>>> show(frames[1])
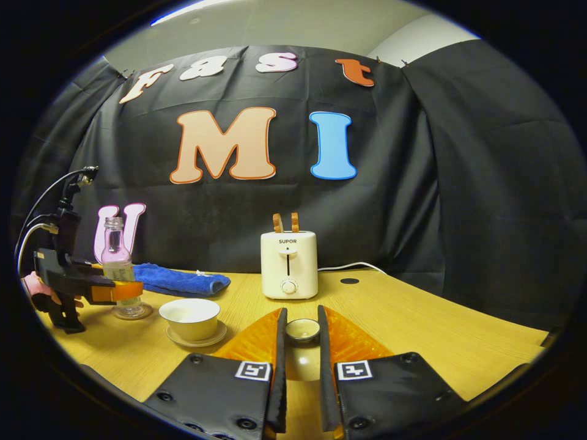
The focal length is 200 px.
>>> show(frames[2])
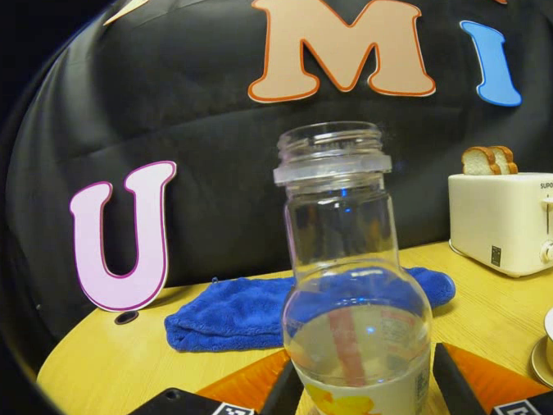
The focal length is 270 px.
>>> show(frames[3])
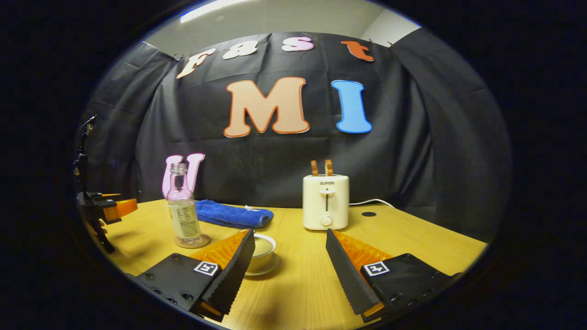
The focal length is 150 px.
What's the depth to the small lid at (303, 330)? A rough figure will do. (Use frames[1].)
Its depth is about 12 centimeters.
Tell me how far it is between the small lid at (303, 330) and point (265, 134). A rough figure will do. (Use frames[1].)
Roughly 71 centimeters in a straight line.
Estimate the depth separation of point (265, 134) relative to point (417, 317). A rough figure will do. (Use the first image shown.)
40 centimeters behind.
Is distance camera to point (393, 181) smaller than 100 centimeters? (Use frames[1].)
Yes.
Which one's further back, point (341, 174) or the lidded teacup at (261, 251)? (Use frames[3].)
Point (341, 174) is further.
